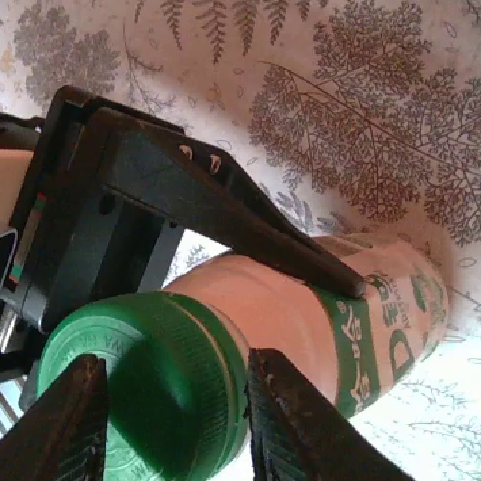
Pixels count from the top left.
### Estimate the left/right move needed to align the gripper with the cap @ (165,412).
Estimate: 0.2 cm left.

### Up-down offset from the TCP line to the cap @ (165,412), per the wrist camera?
Move 0.2 cm down.

